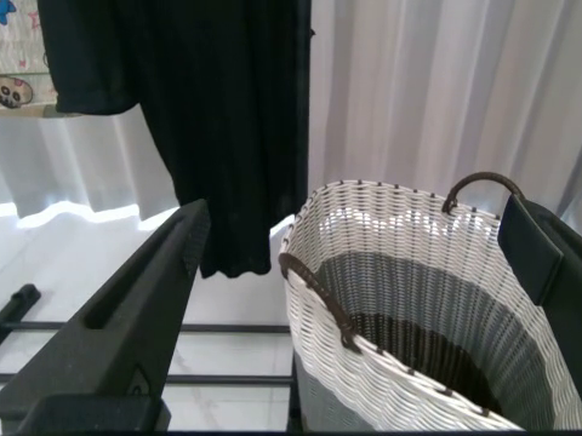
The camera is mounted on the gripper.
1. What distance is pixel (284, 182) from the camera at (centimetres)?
Looks like 64.6 centimetres.
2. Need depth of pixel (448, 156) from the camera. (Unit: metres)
1.249 metres or so.
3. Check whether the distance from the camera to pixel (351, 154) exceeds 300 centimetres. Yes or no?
No
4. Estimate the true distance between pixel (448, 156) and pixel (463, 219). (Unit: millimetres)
It's about 694 millimetres.
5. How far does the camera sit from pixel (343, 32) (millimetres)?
Maybe 1092 millimetres.
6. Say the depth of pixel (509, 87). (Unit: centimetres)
About 112.1 centimetres.
